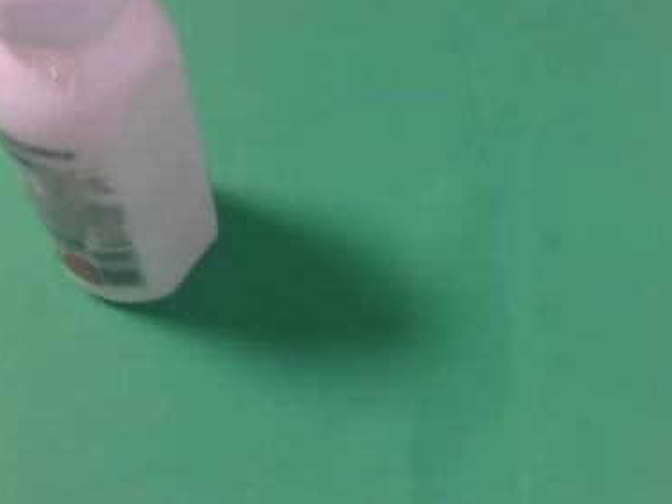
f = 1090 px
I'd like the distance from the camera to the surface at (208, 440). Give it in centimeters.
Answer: 35.8 centimeters
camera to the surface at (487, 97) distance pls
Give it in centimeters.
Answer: 42.4 centimeters
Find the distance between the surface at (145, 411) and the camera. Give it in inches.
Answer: 14.3 inches
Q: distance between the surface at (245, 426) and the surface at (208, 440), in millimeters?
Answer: 13 millimeters
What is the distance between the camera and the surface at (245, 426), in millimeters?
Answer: 360 millimeters
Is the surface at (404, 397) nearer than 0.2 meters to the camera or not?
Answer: No
